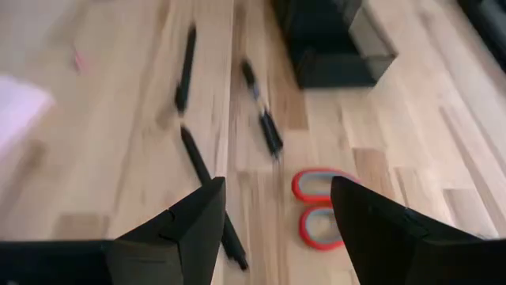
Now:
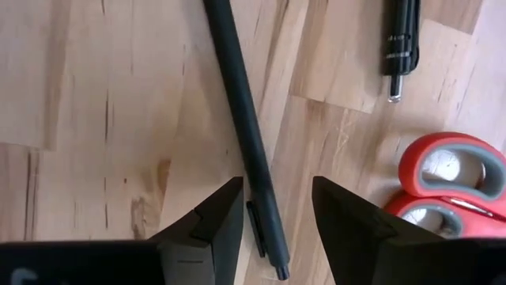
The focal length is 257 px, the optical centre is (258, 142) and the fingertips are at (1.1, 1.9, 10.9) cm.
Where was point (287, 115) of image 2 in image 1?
[228, 181]
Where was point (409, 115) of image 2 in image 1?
[293, 168]
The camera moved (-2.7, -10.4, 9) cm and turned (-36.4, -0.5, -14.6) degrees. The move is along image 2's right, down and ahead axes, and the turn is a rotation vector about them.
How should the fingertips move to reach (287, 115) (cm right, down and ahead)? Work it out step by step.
In image 1: (228, 181)
Lens distortion: small
Without the rotation = (228, 181) rotated by (36.4, 0.5, 14.6) degrees = (240, -2)
Disparity in y = -2 − 115 = -117 px
Pixels from centre = -2 − 142 = -144 px
Depth = (focal length × move down − pixels from centre × move ahead) ÷ disparity = (257 × (-10.4) − (-144) × 9) ÷ (-117) = (-2672.8 − (-1296)) ÷ (-117) = -1376.8 ÷ (-117) = 11.8 cm
Right of the camera = (x − centre x) × depth ÷ focal length = (287 − 258) × 11.8 ÷ 257 = 1.3 cm
Down from the camera = (y − centre y) × depth ÷ focal length = (115 − 142) × 11.8 ÷ 257 = -1.2 cm
Offset = (right, down, depth) − fingertips = (1.3, -1.2, 11.8) − (1.1, 1.9, 10.9) = (0.2, -3.1, 0.9) cm
Would the fingertips close on that exact spot? no
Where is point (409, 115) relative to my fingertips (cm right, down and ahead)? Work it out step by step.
In image 1: (293, 168)
Lens distortion: small
Without the rotation = (293, 168) rotated by (36.4, 0.5, 14.6) degrees = (315, 2)
Disparity in y = 2 − 115 = -113 px
Pixels from centre = 2 − 142 = -140 px
Depth = (focal length × move down − pixels from centre × move ahead) ÷ disparity = (257 × (-10.4) − (-140) × 9) ÷ (-113) = (-2672.8 − (-1260)) ÷ (-113) = -1412.8 ÷ (-113) = 12.5 cm
Right of the camera = (x − centre x) × depth ÷ focal length = (409 − 258) × 12.5 ÷ 257 = 7.3 cm
Down from the camera = (y − centre y) × depth ÷ focal length = (115 − 142) × 12.5 ÷ 257 = -1.3 cm
Offset = (right, down, depth) − fingertips = (7.3, -1.3, 12.5) − (1.1, 1.9, 10.9) = (6.2, -3.2, 1.6) cm
Would the fingertips close on that exact spot? no
